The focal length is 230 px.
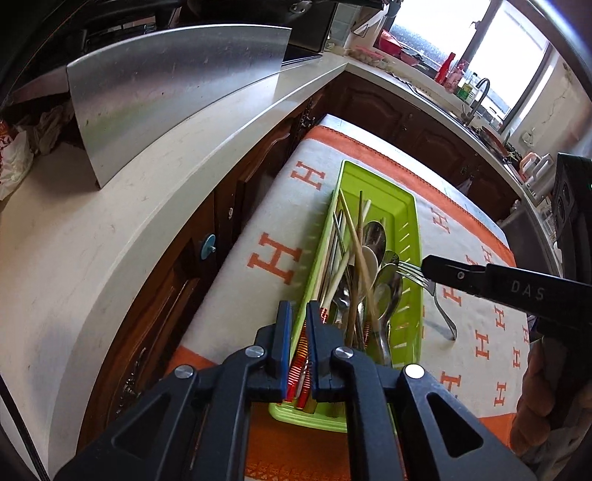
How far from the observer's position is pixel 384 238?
9.96 inches

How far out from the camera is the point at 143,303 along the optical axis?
0.164 metres

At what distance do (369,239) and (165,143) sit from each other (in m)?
0.223

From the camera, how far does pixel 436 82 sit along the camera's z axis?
2.932ft

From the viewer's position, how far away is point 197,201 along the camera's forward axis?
0.520ft

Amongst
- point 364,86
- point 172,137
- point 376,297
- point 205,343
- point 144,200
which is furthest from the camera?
point 364,86

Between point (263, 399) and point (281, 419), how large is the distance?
0.075m

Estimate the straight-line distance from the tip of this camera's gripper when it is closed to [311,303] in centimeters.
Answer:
1.9

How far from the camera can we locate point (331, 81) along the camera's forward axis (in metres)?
0.670

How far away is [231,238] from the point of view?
0.386 meters

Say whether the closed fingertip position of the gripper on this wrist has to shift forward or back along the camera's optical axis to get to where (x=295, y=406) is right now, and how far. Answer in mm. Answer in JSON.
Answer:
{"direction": "forward", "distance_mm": 25}

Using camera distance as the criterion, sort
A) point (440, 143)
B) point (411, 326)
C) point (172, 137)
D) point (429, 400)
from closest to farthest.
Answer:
point (429, 400), point (172, 137), point (411, 326), point (440, 143)

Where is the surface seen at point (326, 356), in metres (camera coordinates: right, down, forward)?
(0.012, 0.041, 0.080)

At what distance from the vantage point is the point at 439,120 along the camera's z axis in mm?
681

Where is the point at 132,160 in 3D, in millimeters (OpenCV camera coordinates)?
(-118, -65, 125)

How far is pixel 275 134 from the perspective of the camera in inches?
15.07

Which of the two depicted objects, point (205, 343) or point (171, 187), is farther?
point (205, 343)

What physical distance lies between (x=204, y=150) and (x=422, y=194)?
40.9cm

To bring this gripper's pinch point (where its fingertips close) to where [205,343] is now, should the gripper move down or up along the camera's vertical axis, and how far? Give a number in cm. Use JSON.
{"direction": "down", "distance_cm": 4.3}

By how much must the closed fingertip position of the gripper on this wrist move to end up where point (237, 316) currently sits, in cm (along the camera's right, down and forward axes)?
(-5.0, 2.4, 5.9)

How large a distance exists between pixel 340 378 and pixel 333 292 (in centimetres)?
13.2

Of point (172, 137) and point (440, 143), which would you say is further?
point (440, 143)

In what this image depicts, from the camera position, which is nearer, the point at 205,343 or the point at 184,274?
the point at 205,343

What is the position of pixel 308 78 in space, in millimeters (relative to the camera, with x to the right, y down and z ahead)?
(24, -309, 324)

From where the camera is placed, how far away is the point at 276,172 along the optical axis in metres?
0.486

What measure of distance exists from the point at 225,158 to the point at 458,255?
1.305 feet

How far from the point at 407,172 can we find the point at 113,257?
503mm
